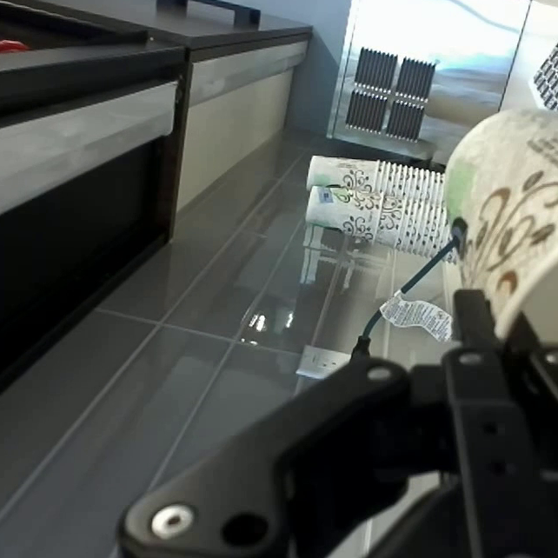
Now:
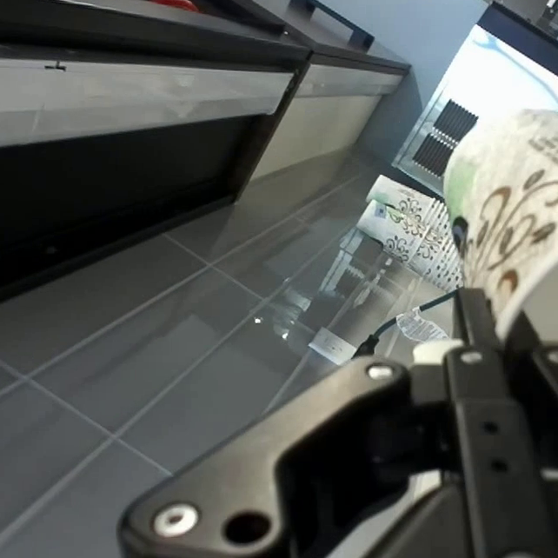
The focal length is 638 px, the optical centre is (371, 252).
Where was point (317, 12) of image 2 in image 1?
[191, 5]
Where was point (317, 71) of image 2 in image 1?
[210, 67]
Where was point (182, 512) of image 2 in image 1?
on the gripper
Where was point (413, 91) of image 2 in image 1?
[322, 52]
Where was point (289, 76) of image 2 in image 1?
[173, 84]
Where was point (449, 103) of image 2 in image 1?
[363, 51]
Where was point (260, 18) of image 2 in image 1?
[119, 32]
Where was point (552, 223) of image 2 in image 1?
moved
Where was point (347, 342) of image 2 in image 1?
[339, 350]
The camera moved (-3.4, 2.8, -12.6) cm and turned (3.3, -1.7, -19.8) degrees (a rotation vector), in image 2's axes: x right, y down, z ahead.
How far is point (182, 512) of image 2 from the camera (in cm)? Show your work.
Match in image 1: it moves with the camera, so can't triangulate
Depth ≈ 8.6 cm
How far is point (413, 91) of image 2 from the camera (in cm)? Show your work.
Match in image 1: (322, 52)
Lens distortion: small
Without the rotation = (322, 52) rotated by (-3.3, 1.7, 19.8) degrees = (404, 90)
Parallax in x = 404 - 413 = -9 px, too small to triangulate
Depth ≈ 243.2 cm
